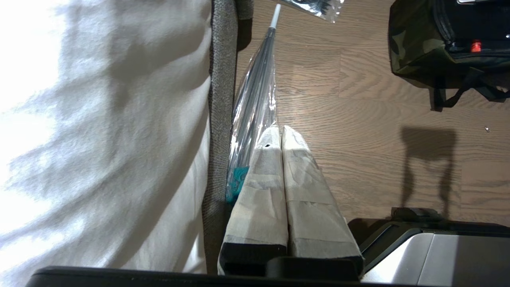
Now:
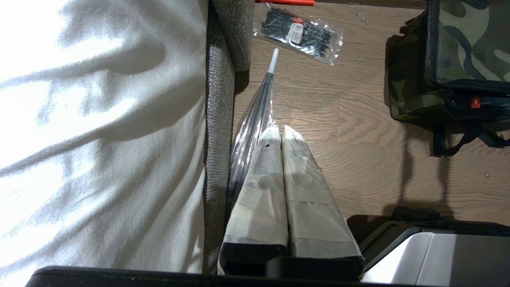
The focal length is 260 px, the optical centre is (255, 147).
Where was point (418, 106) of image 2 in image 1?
[418, 53]
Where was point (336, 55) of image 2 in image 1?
[337, 12]
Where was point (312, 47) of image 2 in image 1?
[313, 4]
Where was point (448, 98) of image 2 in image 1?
[449, 39]
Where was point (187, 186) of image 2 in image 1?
[195, 65]
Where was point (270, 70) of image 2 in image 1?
[272, 25]
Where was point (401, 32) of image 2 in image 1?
out of view
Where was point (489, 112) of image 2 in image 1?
[490, 54]
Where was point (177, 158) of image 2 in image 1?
[186, 19]
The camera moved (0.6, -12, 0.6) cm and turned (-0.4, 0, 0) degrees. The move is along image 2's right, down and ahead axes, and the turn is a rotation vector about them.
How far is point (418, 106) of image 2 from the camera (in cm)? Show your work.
Same point in image 1: (418, 53)
Lens distortion: small
Corrected for the turn = (418, 53) rotated by (0.4, 0, 0) degrees = (418, 51)
Parallax in y = 51 - 106 = -55 px
Pixels from centre = 51 - 147 = -96 px
Depth = (focal length * move down - pixels from centre * move ahead) / parallax = (260 * (-12) - (-96) * 0.6) / (-55) = (-3120 - (-57.6)) / (-55) = -3062.4 / (-55) = 55.7 cm
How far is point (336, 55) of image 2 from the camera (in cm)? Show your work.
Same point in image 1: (337, 12)
Lens distortion: small
Corrected for the turn = (337, 12) rotated by (0.4, 0, 0) degrees = (337, 10)
Parallax in y = 10 - 55 = -45 px
Pixels from centre = 10 - 147 = -137 px
Depth = (focal length * move down - pixels from centre * move ahead) / parallax = (260 * (-12) - (-137) * 0.6) / (-45) = (-3120 - (-82.2)) / (-45) = -3037.8 / (-45) = 67.5 cm
